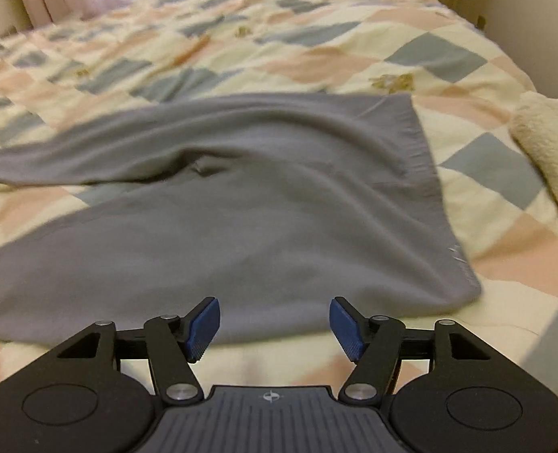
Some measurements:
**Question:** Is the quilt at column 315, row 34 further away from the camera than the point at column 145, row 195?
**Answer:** Yes

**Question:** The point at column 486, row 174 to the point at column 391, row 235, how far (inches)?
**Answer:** 7.6 inches

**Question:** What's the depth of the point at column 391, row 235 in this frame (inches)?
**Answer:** 11.0 inches

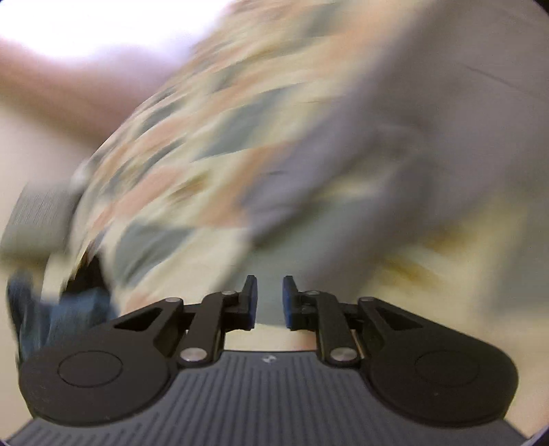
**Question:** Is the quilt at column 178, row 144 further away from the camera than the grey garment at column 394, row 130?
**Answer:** Yes

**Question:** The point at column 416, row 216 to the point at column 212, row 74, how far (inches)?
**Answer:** 26.5 inches

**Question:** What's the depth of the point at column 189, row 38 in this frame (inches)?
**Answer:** 51.7 inches

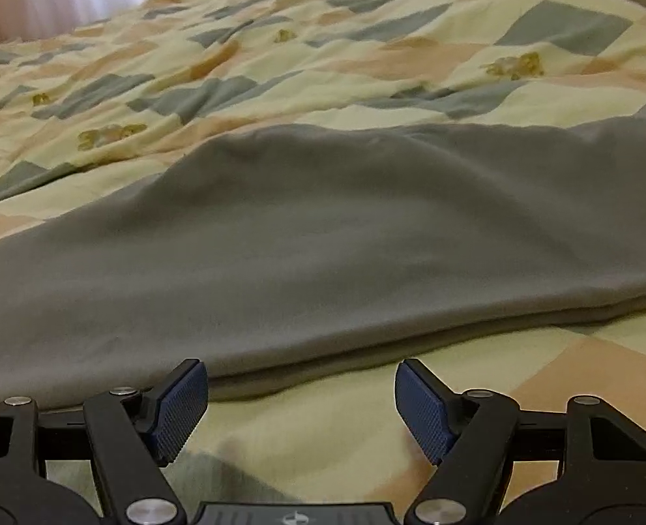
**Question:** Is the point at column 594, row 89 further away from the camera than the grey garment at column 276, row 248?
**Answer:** Yes

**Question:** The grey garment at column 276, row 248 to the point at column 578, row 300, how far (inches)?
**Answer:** 6.6 inches

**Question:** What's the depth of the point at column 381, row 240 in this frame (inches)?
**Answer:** 10.8 inches

